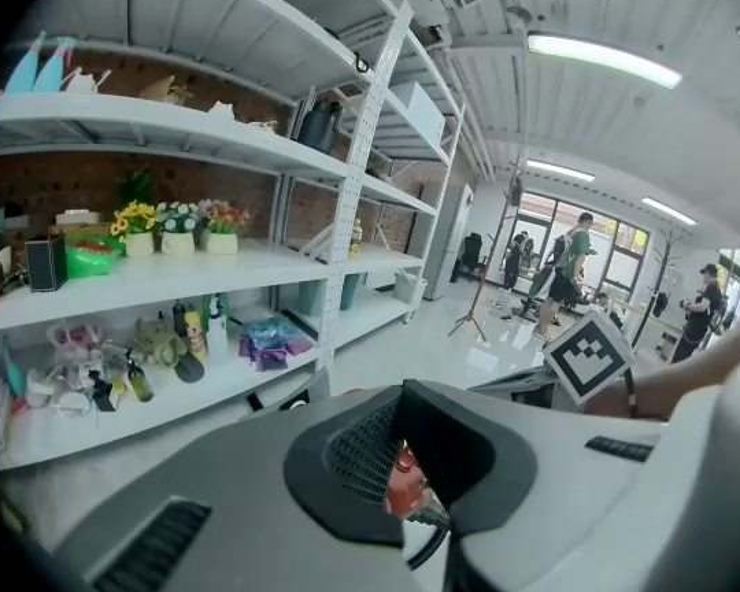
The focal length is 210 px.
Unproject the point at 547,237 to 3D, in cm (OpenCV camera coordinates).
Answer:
(426.1, -139.3, 383.6)

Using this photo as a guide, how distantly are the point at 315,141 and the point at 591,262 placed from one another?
19.784 ft

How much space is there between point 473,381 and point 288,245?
1488 mm

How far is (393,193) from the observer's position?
1.03m

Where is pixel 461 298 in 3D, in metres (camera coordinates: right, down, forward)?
(1.405, 0.041, 3.017)

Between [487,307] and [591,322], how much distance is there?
3.06 m

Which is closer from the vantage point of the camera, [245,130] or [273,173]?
[245,130]

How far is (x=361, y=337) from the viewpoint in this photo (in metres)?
1.56

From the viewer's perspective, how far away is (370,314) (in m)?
1.50

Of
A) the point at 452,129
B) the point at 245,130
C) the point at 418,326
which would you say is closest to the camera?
the point at 245,130

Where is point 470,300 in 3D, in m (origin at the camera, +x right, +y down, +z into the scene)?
(1.538, 0.085, 2.950)

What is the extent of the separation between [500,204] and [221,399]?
18.450 feet

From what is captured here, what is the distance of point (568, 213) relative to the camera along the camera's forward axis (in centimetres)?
340.6

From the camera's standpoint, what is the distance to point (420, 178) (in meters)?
2.31

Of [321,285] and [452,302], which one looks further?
[452,302]

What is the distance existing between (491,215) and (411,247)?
10.384ft

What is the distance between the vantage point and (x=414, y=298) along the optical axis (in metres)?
1.83

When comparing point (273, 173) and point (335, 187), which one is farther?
point (335, 187)

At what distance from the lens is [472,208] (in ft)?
14.66

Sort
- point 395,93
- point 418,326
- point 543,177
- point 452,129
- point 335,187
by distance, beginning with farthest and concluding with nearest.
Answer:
point 543,177 → point 452,129 → point 418,326 → point 335,187 → point 395,93

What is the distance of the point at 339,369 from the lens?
1193mm

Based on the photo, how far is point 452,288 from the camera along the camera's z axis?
348.3 centimetres

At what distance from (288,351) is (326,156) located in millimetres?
832
